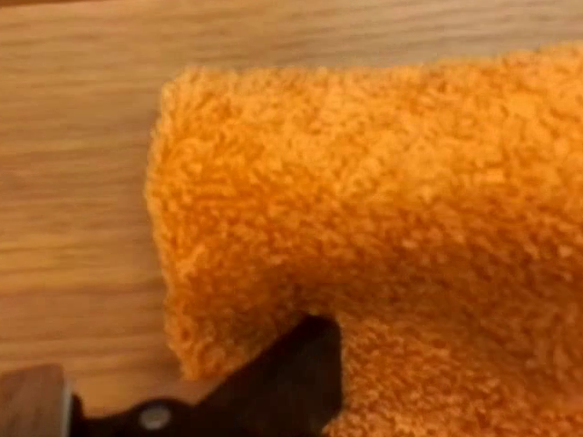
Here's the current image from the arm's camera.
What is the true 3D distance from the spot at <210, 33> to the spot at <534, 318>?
Taking depth into account, the spot at <210, 33> and the spot at <534, 318> are 9.2 cm apart.
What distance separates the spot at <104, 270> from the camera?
The range from the camera to the spot at <104, 270> is 15.4 cm.
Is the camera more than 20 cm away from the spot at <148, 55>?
no
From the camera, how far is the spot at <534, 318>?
From the viewpoint of this photo, the spot at <534, 318> is 13.9 cm away.
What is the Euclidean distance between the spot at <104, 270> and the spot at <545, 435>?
As the crow flies, the spot at <104, 270> to the spot at <545, 435> is 10.7 cm.
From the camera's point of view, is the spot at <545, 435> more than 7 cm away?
yes
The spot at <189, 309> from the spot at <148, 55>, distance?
The vector from the spot at <189, 309> to the spot at <148, 55> has a length of 5.5 cm.
